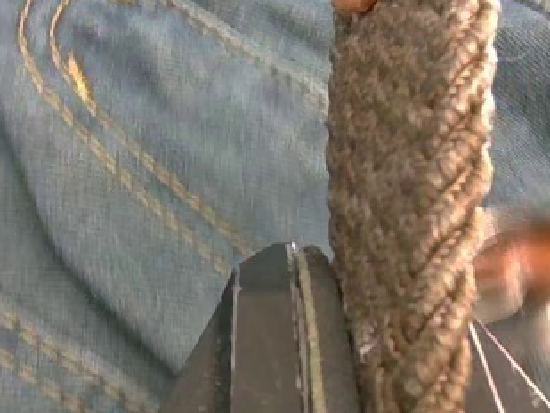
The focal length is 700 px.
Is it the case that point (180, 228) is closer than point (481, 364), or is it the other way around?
point (481, 364)

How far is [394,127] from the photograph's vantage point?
0.07 meters

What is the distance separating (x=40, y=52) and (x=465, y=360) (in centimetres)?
16.6

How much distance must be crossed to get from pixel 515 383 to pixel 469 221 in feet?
0.06

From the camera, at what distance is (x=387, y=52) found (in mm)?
73

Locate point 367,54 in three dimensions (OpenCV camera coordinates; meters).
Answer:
(0.010, -0.017, 0.077)

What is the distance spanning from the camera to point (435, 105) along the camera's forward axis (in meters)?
0.06

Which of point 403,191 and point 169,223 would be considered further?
point 169,223

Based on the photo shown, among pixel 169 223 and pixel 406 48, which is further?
pixel 169 223

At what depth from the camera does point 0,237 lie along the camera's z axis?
173 mm

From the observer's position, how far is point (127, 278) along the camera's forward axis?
17.4cm

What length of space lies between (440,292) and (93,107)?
0.486 ft

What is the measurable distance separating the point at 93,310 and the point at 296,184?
6.2 centimetres

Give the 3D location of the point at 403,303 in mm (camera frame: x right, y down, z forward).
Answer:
(11, 9, 61)

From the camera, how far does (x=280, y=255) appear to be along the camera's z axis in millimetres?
82

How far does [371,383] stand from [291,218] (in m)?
0.13

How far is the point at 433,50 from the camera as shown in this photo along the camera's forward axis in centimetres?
6.5

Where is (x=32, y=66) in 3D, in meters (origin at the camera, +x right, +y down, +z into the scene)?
(-0.065, -0.037, 0.191)

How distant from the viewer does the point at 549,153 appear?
0.20 m

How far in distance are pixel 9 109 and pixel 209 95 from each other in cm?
5.2

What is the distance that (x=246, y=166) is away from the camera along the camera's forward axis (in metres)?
0.19
